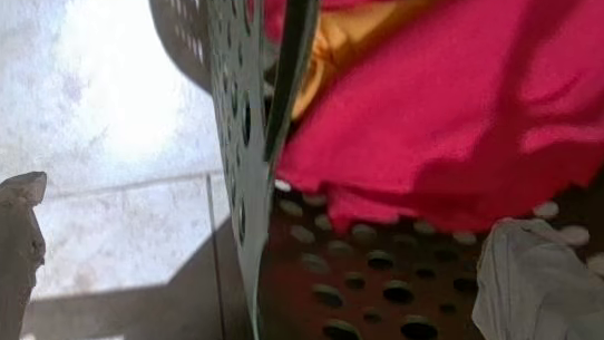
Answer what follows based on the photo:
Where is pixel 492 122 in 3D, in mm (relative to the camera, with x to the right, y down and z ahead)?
(99, -25, 416)

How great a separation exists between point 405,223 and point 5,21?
0.328m

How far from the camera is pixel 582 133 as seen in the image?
1.382ft

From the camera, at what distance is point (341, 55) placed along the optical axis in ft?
1.389

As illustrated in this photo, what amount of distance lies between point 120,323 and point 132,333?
16mm

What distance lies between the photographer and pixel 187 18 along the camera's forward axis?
0.572 m

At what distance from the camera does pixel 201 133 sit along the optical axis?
0.611 meters

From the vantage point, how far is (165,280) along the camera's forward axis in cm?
65.6

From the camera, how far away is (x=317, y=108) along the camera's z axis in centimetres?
41.6

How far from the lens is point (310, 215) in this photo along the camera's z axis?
17.48 inches

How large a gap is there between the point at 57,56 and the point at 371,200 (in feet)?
0.910

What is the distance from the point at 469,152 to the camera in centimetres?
42.5

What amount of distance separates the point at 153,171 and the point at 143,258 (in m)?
0.085

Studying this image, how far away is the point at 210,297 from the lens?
26.52 inches

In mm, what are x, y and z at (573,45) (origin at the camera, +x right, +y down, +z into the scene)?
(131, -60, 392)

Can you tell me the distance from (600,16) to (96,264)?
43.6cm

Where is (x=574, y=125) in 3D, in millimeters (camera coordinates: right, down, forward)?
(143, -22, 419)

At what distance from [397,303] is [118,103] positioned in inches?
12.16
